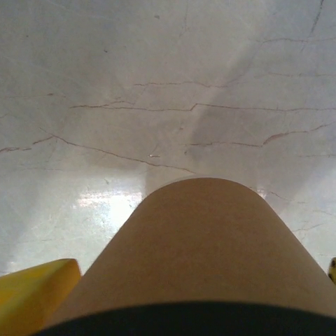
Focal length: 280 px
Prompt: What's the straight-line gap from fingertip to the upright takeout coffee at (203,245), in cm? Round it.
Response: Close to 3cm.

